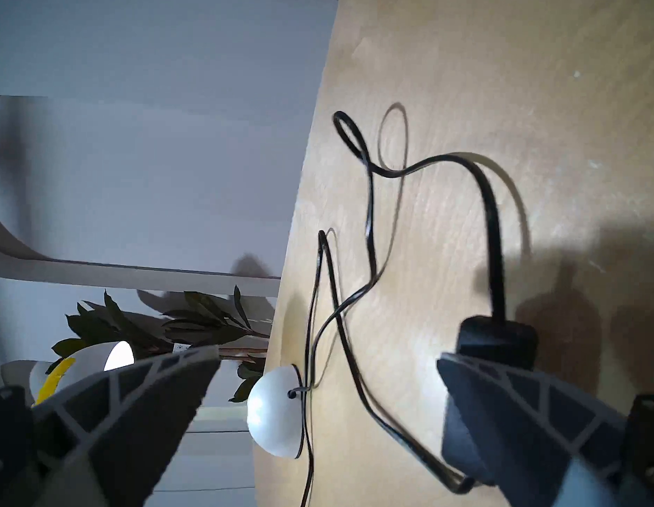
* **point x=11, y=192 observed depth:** 53 inches
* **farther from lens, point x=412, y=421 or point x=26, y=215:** point x=26, y=215
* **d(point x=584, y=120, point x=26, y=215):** 79 inches
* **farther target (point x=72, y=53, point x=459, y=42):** point x=72, y=53
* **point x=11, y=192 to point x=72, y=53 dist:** 30 inches
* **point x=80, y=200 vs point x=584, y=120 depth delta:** 53 inches
